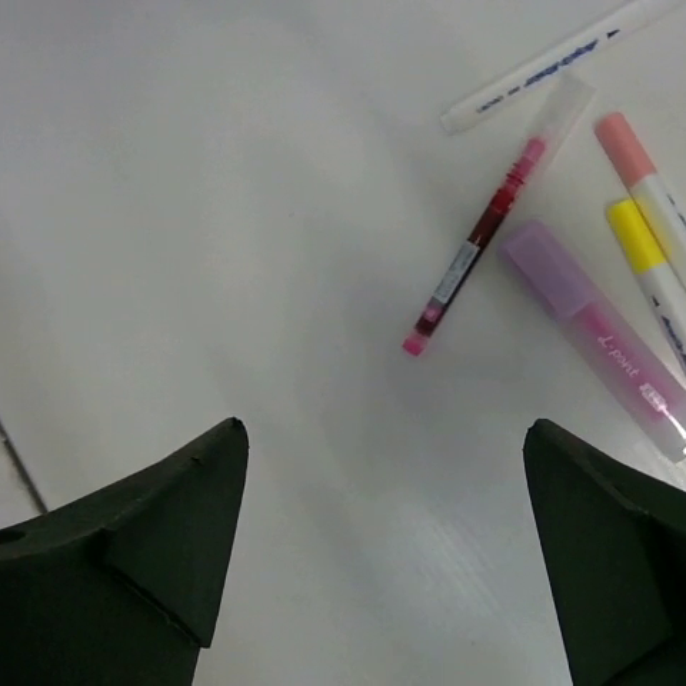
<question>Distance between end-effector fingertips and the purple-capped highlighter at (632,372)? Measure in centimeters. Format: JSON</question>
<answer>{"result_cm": 13.1}</answer>
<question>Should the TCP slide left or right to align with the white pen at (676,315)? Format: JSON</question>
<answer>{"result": "right"}</answer>
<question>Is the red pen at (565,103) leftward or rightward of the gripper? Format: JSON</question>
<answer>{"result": "right"}</answer>
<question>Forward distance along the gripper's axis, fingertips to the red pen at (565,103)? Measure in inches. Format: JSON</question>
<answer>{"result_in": 6.3}</answer>
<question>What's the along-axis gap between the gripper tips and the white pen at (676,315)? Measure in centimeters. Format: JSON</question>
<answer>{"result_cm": 7.7}</answer>
